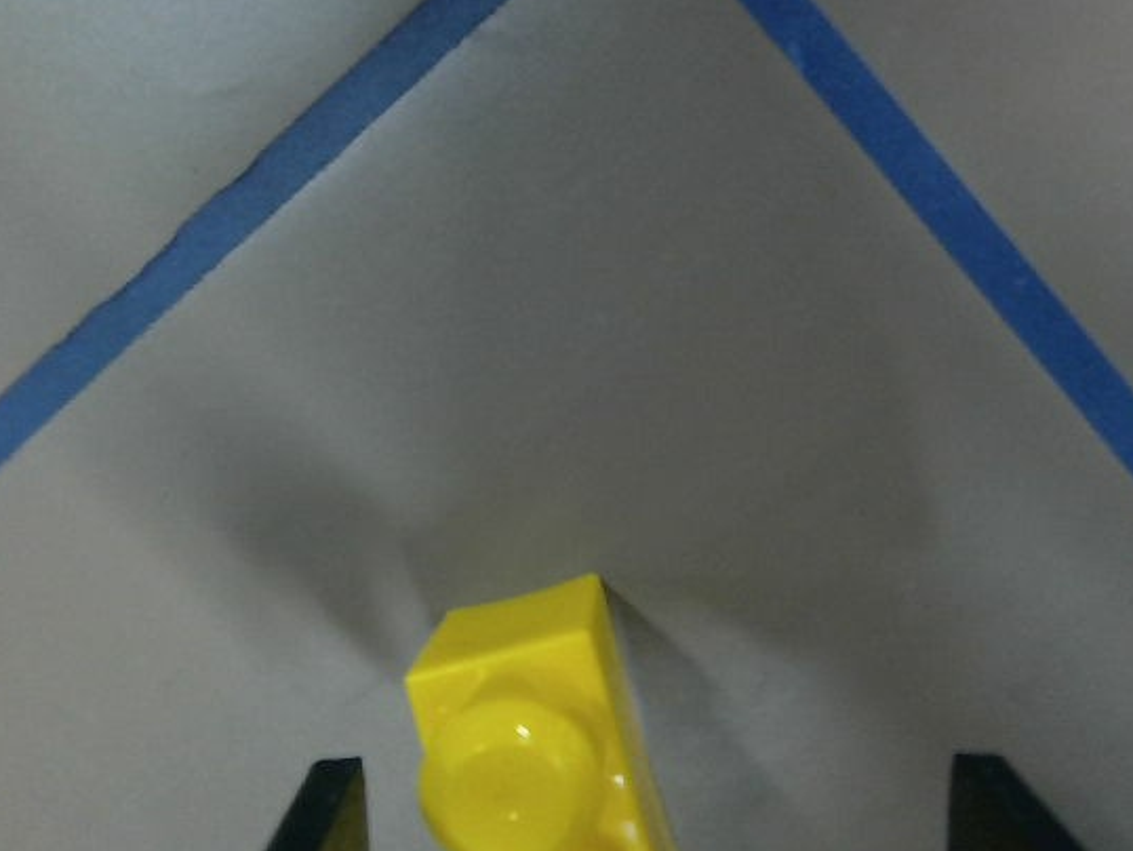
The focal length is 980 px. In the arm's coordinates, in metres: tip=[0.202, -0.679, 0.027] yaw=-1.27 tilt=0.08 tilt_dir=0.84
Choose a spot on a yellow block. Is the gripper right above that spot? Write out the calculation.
Yellow block: pixel (542, 799)
Where the gripper would land: (658, 712)
Error right in the picture ≈ -0.018 m
Error up in the picture ≈ 0.006 m, ignoring height (the point only appears below the landing spot because of the viewpoint)
Picture right, in the arm's axes = (cos(yaw), sin(yaw)) = (cos(-1.27), sin(-1.27)) = (0.296, -0.955)
Picture up, in the arm's axes = (-sin(yaw), cos(yaw)) = (0.955, 0.296)
Move = error right × picture right + error up × picture up = -0.018 × (0.296, -0.955) + 0.006 × (0.955, 0.296) = (0.000, 0.019) m
Goal = tip + move = (0.202, -0.679) + (0.000, 0.019) = (0.202, -0.660) m
Distance to move = √(0.000² + 0.019²) = 0.019 m
Lined up (within 0.02 m)? 0.019 < 0.02, so yes
